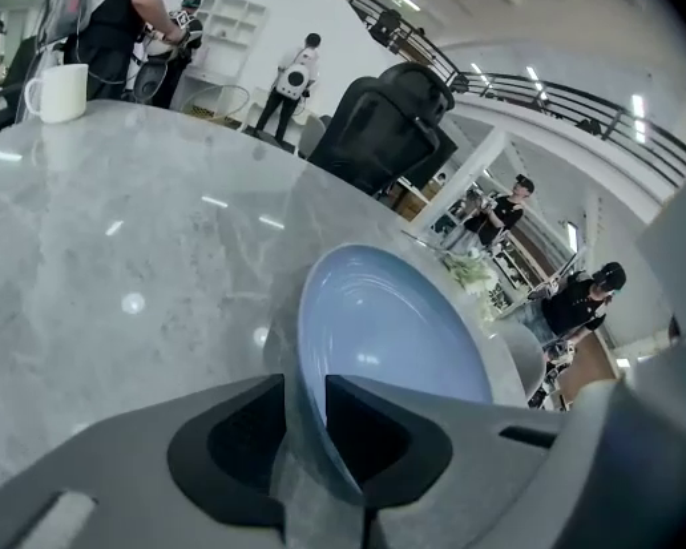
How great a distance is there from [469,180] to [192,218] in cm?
367.5

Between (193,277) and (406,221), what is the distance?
1.916 feet

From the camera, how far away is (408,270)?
0.25 m

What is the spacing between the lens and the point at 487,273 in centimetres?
48.7

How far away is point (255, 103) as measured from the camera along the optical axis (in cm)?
215.3

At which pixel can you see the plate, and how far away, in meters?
(399, 334), 0.207 meters

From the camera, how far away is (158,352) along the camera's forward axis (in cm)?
7.7

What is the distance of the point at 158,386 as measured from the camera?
6.8cm

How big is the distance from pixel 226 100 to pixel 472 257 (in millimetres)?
3415

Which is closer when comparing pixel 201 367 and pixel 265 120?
pixel 201 367

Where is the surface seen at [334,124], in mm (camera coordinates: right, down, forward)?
(-13, -473, 547)

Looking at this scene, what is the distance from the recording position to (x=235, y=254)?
154 mm

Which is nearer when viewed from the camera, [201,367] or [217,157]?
[201,367]

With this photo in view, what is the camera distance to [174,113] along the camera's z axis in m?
0.27

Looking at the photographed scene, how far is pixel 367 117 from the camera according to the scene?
539 millimetres

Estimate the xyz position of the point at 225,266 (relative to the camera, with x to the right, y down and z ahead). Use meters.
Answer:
(-0.092, -0.007, 0.140)

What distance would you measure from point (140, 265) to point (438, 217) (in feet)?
12.30

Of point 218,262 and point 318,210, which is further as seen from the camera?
point 318,210
